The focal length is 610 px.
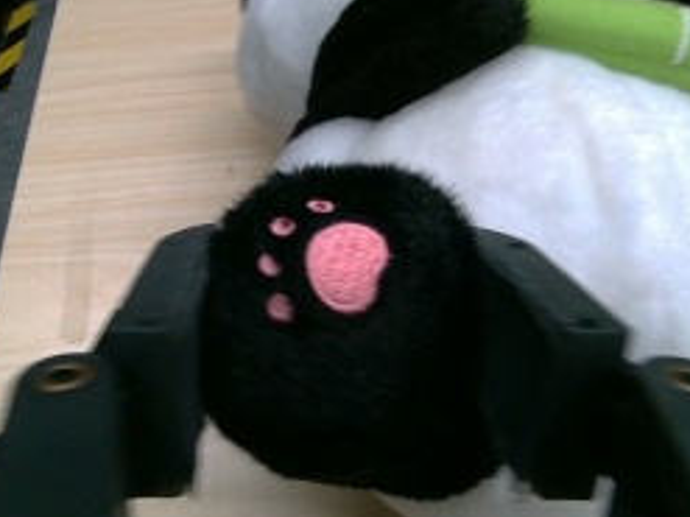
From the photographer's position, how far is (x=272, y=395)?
0.086 meters

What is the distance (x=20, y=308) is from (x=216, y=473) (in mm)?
97

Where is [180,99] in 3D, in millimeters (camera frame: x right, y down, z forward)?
(-78, -75, 280)

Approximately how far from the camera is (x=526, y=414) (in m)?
0.081

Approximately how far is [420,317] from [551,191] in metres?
0.060

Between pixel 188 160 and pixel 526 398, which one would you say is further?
pixel 188 160

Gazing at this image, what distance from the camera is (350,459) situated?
0.090 metres

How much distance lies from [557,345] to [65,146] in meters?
0.246

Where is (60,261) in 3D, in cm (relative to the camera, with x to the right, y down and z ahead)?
(-11.0, 0.1, 22.4)

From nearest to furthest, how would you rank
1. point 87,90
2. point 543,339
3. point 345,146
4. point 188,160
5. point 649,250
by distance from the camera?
point 543,339, point 649,250, point 345,146, point 188,160, point 87,90

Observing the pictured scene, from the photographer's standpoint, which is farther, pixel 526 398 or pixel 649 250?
pixel 649 250

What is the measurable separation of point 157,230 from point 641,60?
0.171 meters

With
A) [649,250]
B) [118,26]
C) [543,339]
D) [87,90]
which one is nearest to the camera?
[543,339]

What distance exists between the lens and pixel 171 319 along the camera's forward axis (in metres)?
0.075

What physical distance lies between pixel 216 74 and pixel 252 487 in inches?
7.78

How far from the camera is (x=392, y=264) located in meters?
0.091

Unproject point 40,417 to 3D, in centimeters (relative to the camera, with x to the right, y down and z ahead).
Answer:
(-3.2, 1.7, 6.1)

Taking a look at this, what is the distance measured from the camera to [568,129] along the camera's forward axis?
13.7cm

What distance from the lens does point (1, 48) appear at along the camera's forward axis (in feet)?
3.957

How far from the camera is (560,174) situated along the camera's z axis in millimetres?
135

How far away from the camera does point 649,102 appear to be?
0.142 meters
